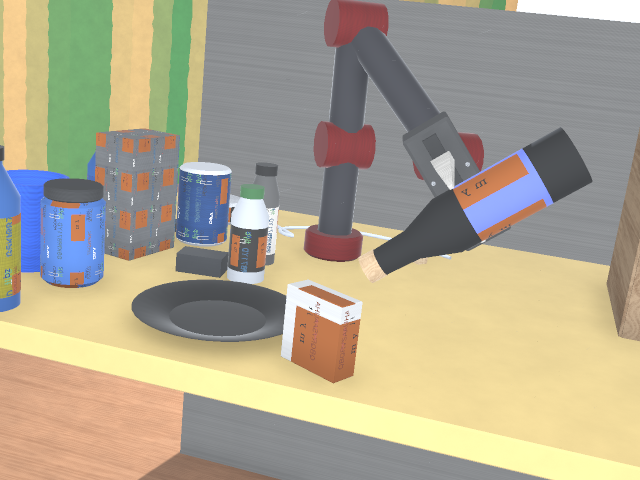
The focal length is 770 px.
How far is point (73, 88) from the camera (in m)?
4.005
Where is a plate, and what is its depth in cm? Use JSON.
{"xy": [212, 310], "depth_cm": 85.0}
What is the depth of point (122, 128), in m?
4.175
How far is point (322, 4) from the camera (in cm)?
139.1
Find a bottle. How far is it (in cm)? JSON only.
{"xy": [248, 236], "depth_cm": 94.3}
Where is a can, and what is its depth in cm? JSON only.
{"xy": [203, 203], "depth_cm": 107.6}
